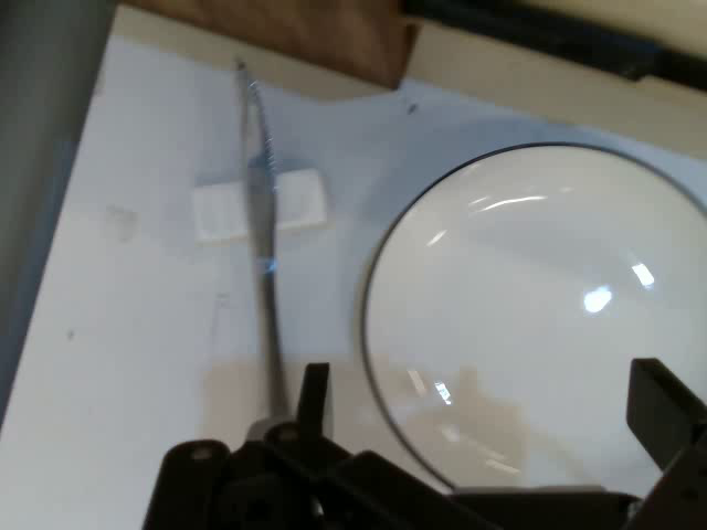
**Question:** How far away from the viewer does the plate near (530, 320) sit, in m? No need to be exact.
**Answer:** approximately 0.35 metres

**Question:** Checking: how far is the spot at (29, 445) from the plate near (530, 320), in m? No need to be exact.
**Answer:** approximately 0.29 metres

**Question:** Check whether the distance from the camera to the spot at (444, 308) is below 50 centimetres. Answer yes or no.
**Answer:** yes

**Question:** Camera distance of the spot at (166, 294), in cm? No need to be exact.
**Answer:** approximately 38 centimetres

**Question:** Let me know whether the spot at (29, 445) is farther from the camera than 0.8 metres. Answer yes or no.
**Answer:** no

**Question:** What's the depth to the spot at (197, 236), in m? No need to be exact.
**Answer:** approximately 0.36 metres

